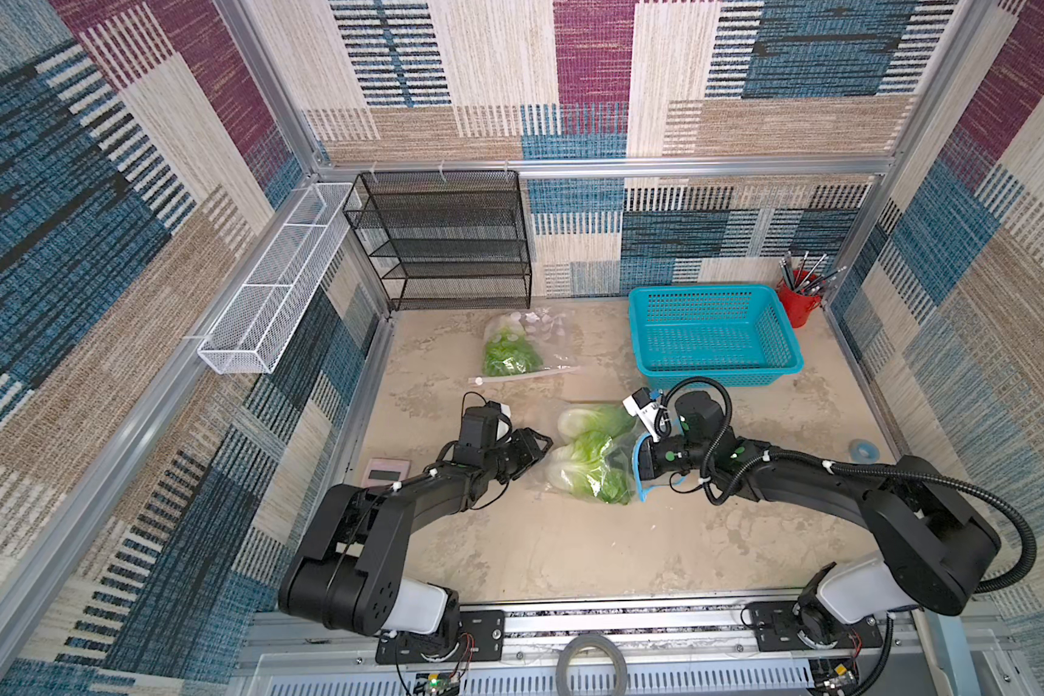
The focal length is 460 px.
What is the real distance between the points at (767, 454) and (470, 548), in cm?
55.3
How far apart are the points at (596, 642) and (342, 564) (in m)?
0.452
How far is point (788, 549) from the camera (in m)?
0.837
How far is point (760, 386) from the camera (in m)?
1.043
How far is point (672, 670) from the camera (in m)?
0.719
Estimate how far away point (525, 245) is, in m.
1.095
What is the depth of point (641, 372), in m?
0.955
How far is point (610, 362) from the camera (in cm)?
110.5
